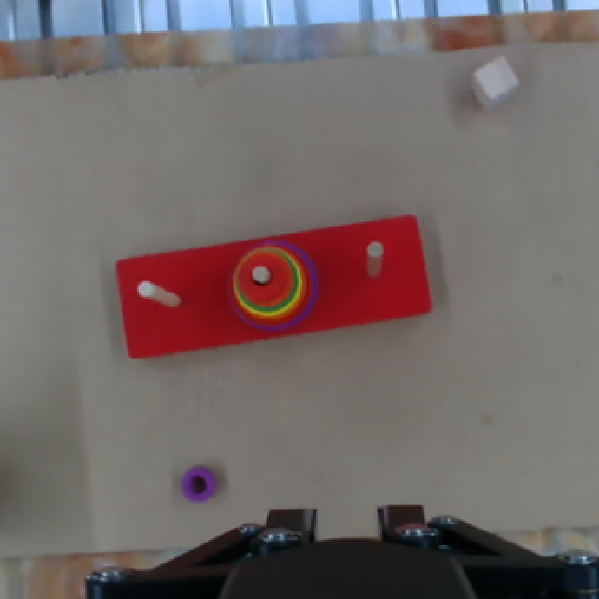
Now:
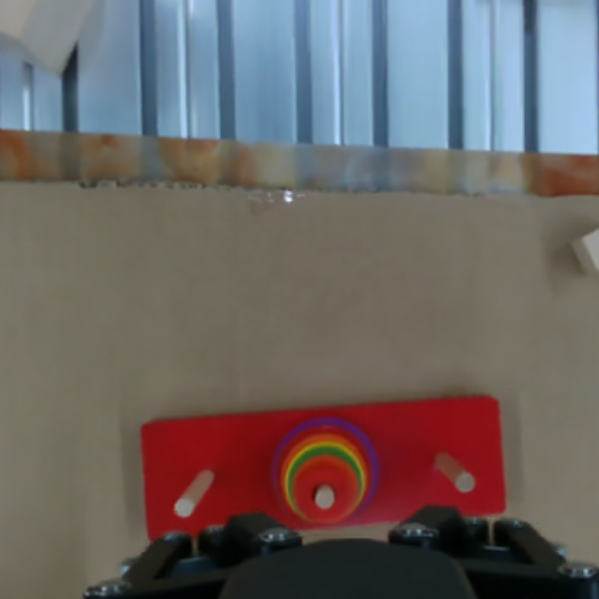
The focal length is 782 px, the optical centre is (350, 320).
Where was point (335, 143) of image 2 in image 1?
[265, 24]
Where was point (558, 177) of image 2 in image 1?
[456, 35]
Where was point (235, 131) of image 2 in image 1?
[180, 23]
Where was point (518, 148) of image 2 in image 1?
[420, 15]
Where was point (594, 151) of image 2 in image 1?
[485, 12]
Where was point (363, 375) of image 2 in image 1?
[302, 212]
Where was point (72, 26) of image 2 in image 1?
out of view
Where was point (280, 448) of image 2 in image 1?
[233, 271]
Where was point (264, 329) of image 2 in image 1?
[216, 180]
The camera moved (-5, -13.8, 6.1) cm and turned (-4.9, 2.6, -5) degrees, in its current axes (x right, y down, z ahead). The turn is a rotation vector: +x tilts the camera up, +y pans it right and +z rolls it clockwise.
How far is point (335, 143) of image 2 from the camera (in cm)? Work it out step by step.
In image 1: (265, 24)
Lens distortion: small
Corrected for the turn = (265, 24) rotated by (4.9, -2.6, 5) degrees = (255, -65)
Shift in y = -65 − 143 = -208 px
Pixels from centre = -65 − 320 = -385 px
Depth = (focal length × move down − pixels from centre × move ahead) / shift = (782 × (-13.8) − (-385) × 6.1) / (-208) = (-10791.6 − (-2348.5)) / (-208) = -8443.1 / (-208) = 40.6 cm
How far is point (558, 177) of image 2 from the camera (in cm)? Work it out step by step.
In image 1: (456, 35)
Lens distortion: small
Corrected for the turn = (456, 35) rotated by (4.9, -2.6, 5) degrees = (451, -32)
Shift in y = -32 − 177 = -209 px
Pixels from centre = -32 − 320 = -352 px
Depth = (focal length × move down − pixels from centre × move ahead) / shift = (782 × (-13.8) − (-352) × 6.1) / (-209) = (-10791.6 − (-2147.2)) / (-209) = -8644.4 / (-209) = 41.4 cm
